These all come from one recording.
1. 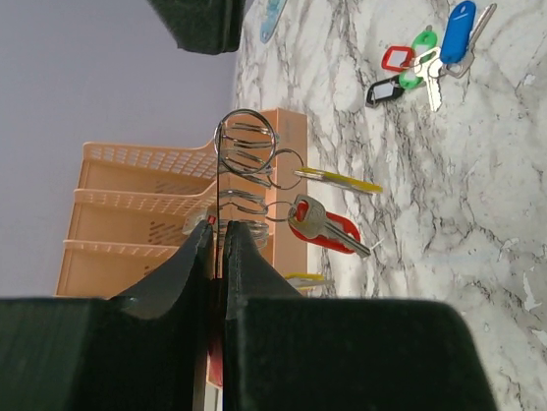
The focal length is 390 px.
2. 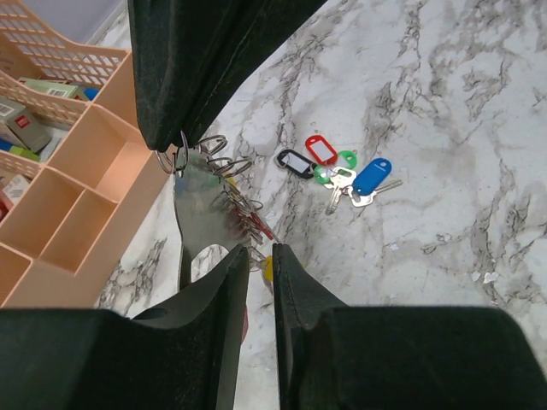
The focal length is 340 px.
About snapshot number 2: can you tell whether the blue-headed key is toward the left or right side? Right
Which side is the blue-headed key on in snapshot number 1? Right
